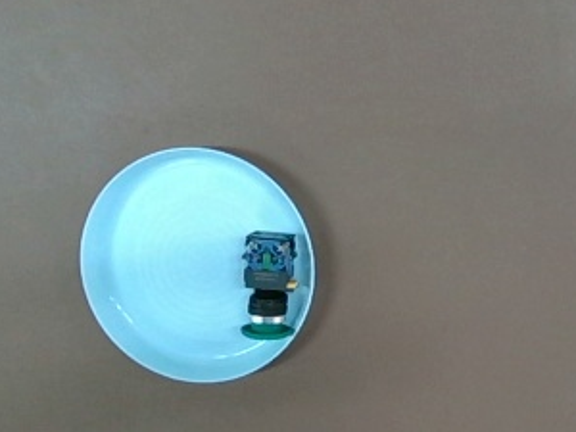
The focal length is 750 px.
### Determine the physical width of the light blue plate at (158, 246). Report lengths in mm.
185 millimetres

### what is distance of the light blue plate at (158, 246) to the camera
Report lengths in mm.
585 millimetres

